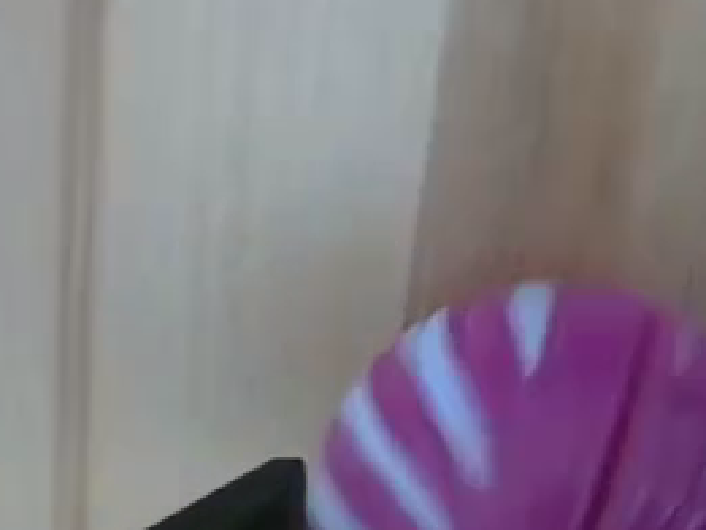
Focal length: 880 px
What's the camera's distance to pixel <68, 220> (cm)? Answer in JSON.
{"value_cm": 12.3}
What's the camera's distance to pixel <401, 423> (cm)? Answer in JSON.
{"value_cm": 8.5}
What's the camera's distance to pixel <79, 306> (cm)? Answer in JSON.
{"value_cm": 12.5}
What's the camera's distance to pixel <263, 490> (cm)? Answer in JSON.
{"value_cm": 9.5}
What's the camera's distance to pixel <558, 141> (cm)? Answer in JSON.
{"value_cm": 10.5}
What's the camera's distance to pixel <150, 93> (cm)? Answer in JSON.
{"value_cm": 11.7}
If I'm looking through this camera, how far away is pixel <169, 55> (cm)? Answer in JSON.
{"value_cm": 11.5}
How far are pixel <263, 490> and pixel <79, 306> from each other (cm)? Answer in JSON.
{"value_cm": 4.5}
